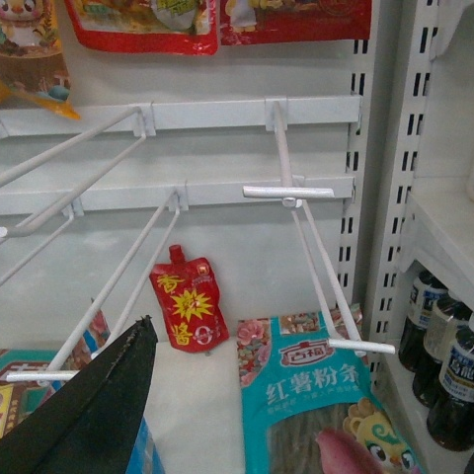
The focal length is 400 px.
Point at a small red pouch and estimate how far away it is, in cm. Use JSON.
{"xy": [190, 300], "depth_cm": 59.1}
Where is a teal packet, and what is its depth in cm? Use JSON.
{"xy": [311, 395], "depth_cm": 48.9}
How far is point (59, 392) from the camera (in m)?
0.073
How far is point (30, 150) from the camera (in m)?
0.471
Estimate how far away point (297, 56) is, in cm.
45.5
